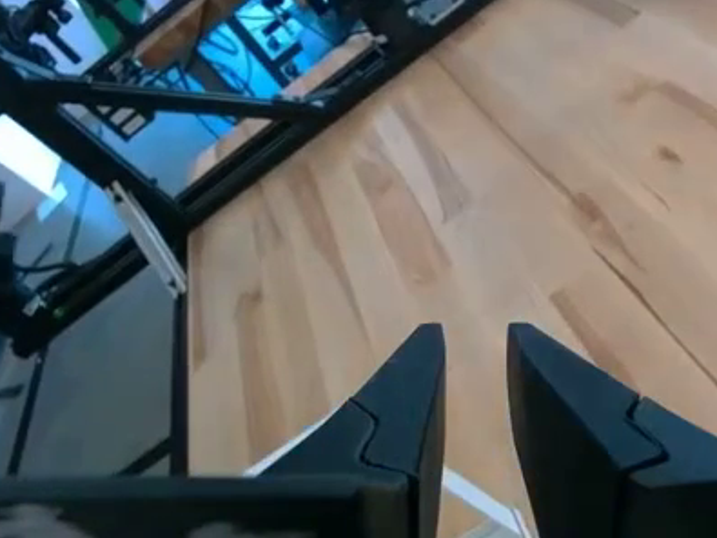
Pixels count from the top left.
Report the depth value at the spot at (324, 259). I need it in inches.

Somewhere near 22 in.

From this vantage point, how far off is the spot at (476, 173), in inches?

20 in.

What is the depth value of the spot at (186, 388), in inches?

Estimated at 23 in.

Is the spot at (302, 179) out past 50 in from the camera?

no

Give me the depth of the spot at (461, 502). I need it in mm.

About 341 mm.

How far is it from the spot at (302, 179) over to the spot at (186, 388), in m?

Estimated: 0.26 m.

